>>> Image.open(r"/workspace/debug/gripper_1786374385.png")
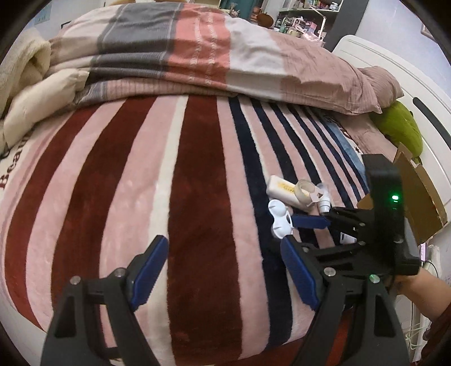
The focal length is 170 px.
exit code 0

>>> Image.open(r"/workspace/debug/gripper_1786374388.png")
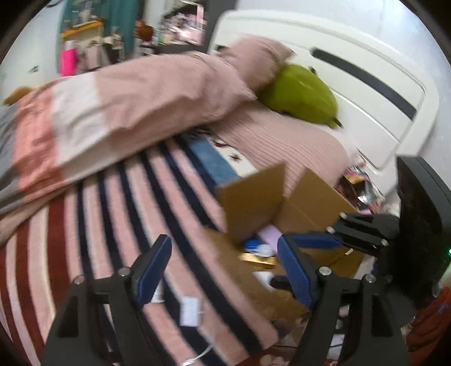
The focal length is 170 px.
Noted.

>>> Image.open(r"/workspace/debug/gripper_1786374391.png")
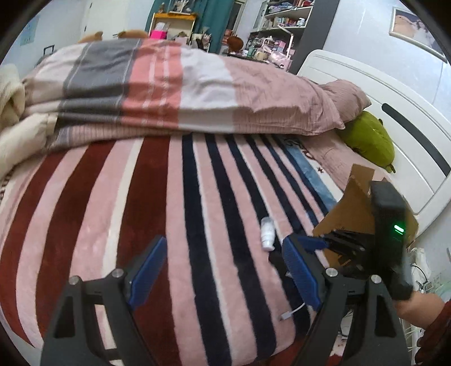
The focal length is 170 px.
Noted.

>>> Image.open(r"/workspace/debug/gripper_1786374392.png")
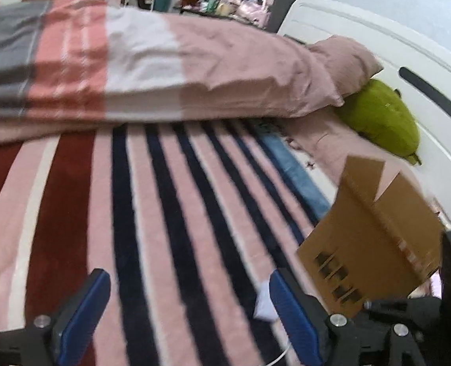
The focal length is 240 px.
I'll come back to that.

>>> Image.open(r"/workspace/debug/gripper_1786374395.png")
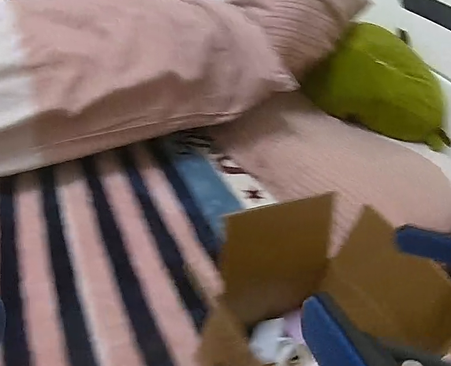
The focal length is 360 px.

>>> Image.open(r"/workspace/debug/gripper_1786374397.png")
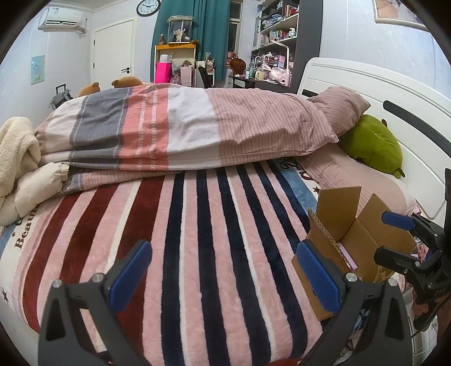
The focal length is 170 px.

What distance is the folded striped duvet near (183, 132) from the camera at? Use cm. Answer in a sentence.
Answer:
I'd say 50.8 centimeters.
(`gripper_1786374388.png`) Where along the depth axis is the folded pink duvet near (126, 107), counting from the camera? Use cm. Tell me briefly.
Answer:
Maybe 36.0 centimeters.
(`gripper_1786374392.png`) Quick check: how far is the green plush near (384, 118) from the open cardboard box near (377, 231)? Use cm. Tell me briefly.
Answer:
Around 60.9 centimeters.
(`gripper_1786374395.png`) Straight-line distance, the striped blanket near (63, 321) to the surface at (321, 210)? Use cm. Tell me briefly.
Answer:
Estimated: 28.3 centimeters.
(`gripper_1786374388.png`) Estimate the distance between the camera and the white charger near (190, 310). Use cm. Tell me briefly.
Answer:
About 22.8 centimeters from the camera.
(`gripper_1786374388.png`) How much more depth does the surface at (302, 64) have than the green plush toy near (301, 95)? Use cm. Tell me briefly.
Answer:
8.5 centimeters, approximately.
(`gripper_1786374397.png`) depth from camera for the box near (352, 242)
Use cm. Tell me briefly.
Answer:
29.5 centimeters from the camera.
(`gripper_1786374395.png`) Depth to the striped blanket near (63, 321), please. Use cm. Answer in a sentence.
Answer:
The camera is 32.3 centimeters from the striped blanket near (63, 321).
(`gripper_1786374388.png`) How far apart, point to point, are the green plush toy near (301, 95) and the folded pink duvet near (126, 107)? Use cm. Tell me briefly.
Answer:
Roughly 56.1 centimeters in a straight line.
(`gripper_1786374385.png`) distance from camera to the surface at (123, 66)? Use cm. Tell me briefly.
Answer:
About 27.5 centimeters from the camera.
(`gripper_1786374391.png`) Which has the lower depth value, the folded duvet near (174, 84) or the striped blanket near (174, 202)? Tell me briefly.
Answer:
Looks like the striped blanket.
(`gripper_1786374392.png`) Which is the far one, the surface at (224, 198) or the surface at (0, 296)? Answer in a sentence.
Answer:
The surface at (224, 198) is more distant.
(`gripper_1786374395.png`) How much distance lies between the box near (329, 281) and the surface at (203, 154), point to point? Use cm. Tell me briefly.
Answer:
About 37.5 centimeters.
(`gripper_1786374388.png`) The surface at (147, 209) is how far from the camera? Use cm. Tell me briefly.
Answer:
Approximately 35.2 centimeters.
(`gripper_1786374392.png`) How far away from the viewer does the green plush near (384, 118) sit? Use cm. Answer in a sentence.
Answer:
Its depth is about 63.6 centimeters.
